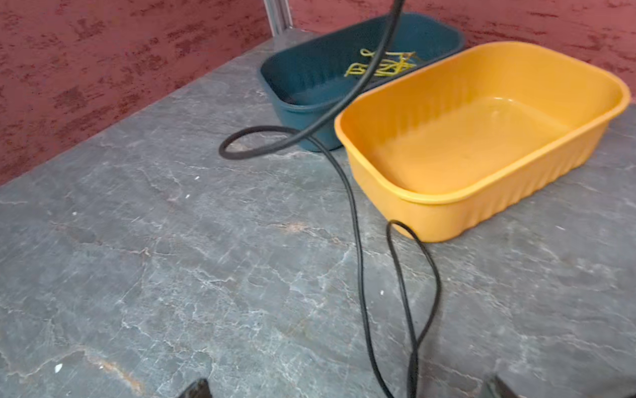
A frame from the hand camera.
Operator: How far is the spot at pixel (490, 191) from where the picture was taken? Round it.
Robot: About 25 centimetres from the camera.
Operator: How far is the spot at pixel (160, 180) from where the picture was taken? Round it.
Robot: About 43 centimetres from the camera.
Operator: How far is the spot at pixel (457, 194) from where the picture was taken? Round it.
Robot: About 23 centimetres from the camera.
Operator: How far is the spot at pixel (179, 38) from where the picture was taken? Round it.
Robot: About 64 centimetres from the camera.
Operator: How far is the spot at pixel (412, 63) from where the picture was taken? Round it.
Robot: About 48 centimetres from the camera.
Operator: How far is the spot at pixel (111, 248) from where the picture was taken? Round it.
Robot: About 36 centimetres from the camera.
